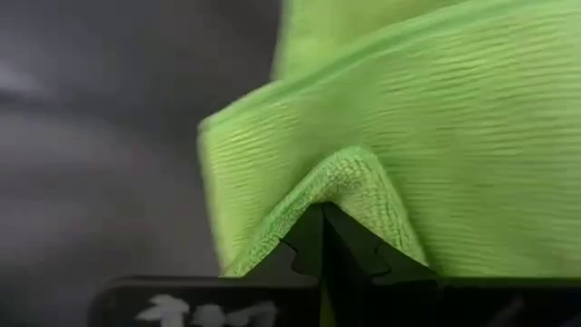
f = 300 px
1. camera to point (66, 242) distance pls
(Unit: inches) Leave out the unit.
8
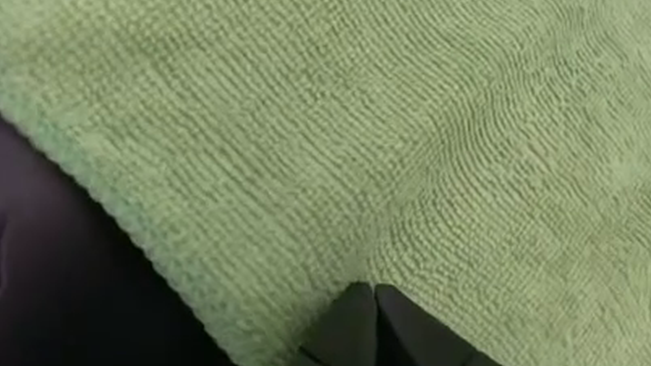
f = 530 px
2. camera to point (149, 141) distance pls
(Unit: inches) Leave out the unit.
4
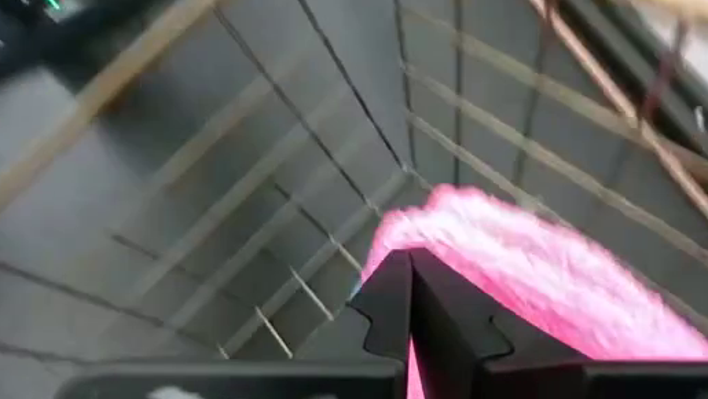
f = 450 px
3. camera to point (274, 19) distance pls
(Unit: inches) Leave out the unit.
13
